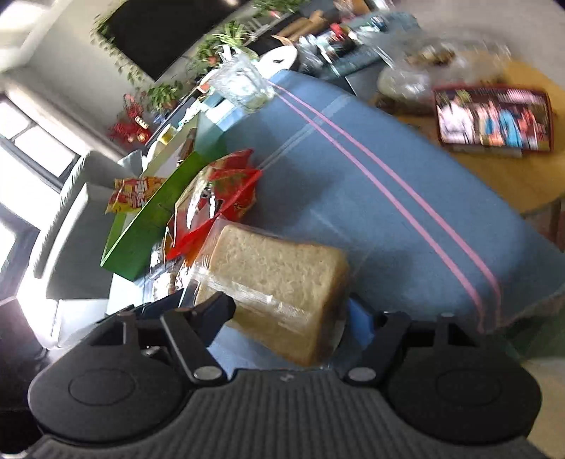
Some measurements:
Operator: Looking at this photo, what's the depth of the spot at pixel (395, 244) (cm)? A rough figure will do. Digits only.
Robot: 14
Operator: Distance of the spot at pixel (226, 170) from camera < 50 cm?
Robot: yes
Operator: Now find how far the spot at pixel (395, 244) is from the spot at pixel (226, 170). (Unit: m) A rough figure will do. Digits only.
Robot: 0.15
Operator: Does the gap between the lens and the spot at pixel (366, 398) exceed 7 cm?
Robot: no
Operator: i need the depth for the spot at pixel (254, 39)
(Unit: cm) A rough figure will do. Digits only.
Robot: 177
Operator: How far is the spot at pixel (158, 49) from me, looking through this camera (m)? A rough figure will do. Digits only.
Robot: 1.66
